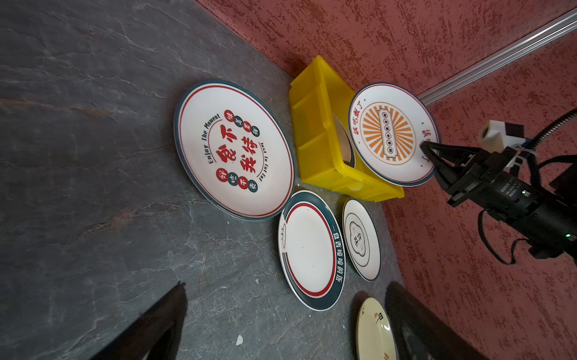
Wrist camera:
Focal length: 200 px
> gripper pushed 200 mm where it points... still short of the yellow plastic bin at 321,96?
Yes
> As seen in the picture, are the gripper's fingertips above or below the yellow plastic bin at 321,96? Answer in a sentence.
The gripper's fingertips appear below the yellow plastic bin at 321,96 in the picture.
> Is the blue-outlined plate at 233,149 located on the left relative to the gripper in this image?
Yes
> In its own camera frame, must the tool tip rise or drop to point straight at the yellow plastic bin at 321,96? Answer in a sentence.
That's a move up.
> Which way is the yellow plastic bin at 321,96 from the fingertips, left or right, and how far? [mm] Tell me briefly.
For the yellow plastic bin at 321,96: 70 mm right.
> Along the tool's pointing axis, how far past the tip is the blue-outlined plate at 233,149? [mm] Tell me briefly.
224 mm forward.
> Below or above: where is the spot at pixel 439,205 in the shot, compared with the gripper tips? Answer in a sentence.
The spot at pixel 439,205 appears above the gripper tips in the shot.
